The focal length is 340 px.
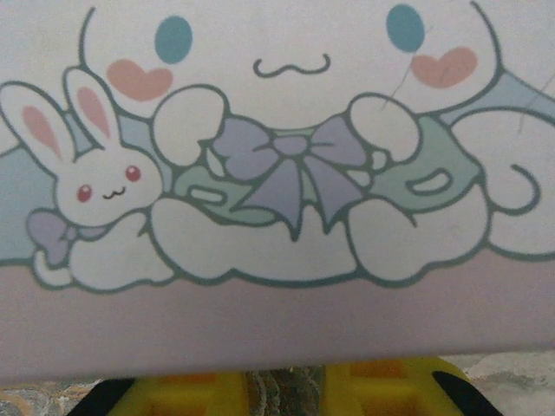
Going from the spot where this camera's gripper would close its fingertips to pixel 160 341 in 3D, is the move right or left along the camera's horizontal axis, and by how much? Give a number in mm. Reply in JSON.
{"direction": "left", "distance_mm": 22}

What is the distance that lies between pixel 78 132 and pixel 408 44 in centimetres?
6.4

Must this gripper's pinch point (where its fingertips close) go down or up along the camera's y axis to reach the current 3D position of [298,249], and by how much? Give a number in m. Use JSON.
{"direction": "up", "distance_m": 0.028}

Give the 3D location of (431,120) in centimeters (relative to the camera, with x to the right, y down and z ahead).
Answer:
(2.7, -1.6, 6.1)

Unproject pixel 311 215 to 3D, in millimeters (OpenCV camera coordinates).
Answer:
(6, 1, 61)

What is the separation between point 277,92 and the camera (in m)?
0.063

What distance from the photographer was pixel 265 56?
0.063 m

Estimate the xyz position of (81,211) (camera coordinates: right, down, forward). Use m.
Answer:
(-0.037, 0.001, 0.063)

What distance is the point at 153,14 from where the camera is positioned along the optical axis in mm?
64

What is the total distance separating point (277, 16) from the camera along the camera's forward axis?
0.063 metres

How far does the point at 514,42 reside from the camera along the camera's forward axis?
0.194 feet

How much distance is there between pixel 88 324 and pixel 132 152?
33mm

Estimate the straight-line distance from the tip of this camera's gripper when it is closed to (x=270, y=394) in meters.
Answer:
0.024

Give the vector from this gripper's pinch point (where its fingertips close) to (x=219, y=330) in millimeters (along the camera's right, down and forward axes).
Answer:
(-11, -14, -34)

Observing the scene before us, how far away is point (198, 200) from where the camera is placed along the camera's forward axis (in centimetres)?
6.3

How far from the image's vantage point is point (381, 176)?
6.1 centimetres

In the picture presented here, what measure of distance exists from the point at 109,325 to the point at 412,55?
74 millimetres

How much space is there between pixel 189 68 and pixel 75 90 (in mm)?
23

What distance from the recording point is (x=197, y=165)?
0.208 feet

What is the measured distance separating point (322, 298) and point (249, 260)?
0.048 feet

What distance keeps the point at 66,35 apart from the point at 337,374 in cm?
8.3

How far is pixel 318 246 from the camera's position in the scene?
0.061 meters
